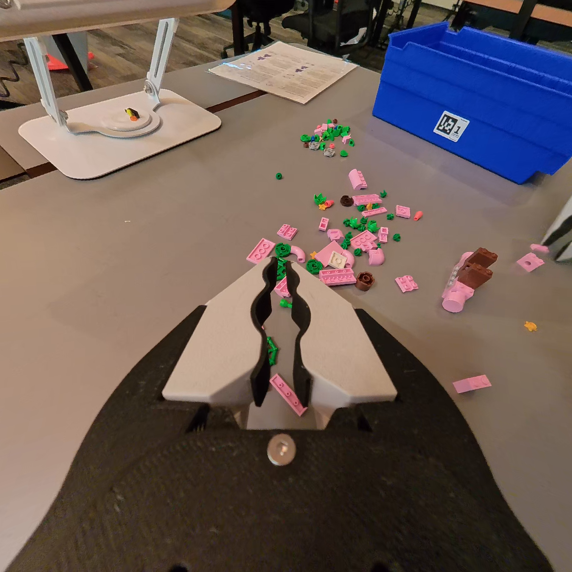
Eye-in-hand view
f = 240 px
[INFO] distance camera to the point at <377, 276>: 9.5 inches
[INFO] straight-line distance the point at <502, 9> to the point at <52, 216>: 71.3 inches
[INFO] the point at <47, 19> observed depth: 7.1 inches
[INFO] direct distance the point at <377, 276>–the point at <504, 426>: 5.8 inches
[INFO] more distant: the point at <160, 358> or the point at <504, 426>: the point at <504, 426>
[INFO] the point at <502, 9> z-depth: 40.9 inches
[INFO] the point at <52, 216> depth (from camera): 9.6 inches
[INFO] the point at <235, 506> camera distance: 1.7 inches
